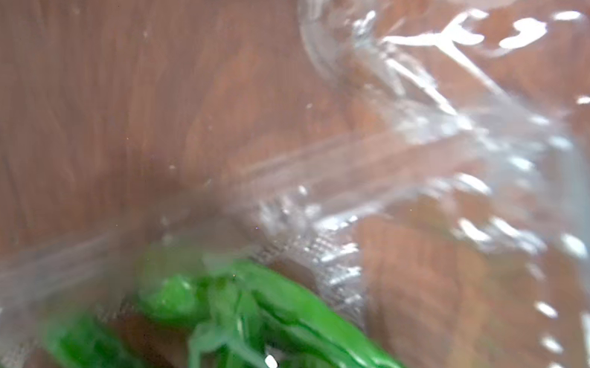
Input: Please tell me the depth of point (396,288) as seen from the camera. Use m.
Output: 0.138
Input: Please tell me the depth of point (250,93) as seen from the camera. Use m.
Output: 0.119
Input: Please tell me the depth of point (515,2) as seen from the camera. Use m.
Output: 0.135
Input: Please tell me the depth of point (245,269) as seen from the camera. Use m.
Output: 0.115
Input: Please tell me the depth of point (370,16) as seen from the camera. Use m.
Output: 0.124
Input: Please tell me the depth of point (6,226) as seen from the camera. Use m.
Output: 0.107
